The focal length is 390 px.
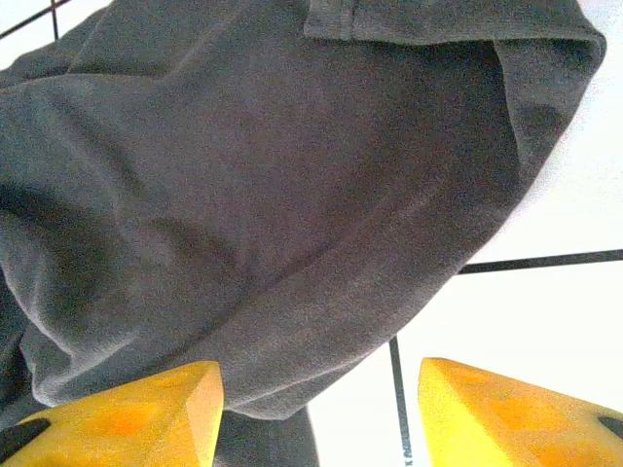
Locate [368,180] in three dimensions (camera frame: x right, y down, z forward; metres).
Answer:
(0.025, -0.025, 0.171)

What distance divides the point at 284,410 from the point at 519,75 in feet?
0.565

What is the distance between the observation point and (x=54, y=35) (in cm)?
25.6

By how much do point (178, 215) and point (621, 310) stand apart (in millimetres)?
200

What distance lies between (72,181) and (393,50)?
0.201 meters

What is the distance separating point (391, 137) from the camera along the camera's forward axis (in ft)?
0.545

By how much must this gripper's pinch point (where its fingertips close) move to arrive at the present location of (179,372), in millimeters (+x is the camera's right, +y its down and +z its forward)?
(-30, -5, -10)

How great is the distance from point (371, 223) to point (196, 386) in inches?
4.28

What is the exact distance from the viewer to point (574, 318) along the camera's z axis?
140mm

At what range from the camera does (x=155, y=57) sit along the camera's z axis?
0.709 ft

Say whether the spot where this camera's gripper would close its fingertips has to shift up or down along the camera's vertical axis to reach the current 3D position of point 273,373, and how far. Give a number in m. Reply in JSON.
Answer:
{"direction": "down", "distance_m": 0.025}

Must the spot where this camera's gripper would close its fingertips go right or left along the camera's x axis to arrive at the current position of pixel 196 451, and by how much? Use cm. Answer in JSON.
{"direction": "left", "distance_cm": 2.5}

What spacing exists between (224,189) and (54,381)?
14.1 cm

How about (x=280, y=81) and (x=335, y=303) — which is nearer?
(x=335, y=303)

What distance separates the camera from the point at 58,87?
0.232m

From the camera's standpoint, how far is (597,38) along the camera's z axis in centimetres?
13.3

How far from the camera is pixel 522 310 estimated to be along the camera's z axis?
147 mm

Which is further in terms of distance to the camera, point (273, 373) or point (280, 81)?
point (280, 81)

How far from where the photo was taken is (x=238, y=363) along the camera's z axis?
6.73 inches

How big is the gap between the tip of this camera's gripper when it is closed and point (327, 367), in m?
0.074

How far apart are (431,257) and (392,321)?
0.031 m

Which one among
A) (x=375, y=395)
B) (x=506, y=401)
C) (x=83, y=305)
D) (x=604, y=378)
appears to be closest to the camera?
(x=506, y=401)

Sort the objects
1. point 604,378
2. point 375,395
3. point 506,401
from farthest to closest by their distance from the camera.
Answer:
point 375,395 → point 604,378 → point 506,401

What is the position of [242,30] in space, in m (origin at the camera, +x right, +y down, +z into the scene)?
(-0.035, -0.106, 0.196)

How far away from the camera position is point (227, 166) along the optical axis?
199 mm

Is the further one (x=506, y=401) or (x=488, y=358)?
(x=488, y=358)

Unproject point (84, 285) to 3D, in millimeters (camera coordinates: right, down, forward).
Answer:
(-131, 28, 220)
